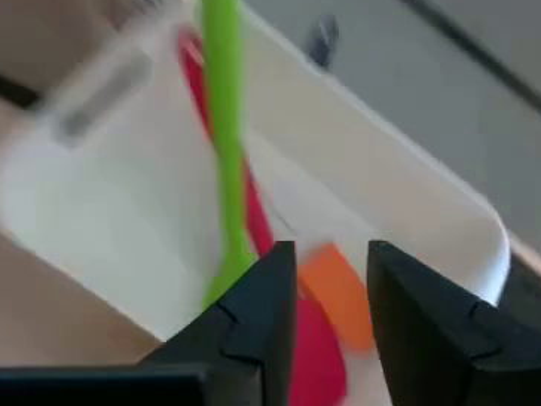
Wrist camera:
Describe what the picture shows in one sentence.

A black gripper reaches over a white plastic tub holding a green utensil, a red utensil and an orange item.

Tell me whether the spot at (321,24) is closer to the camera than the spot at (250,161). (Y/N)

N

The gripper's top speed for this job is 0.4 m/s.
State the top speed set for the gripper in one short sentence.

The gripper's top speed is 0.4 m/s.

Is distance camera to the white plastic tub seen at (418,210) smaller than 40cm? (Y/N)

Y

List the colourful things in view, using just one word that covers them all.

Utensils

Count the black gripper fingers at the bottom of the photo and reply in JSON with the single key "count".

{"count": 2}

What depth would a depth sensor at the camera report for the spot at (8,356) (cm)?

around 23cm

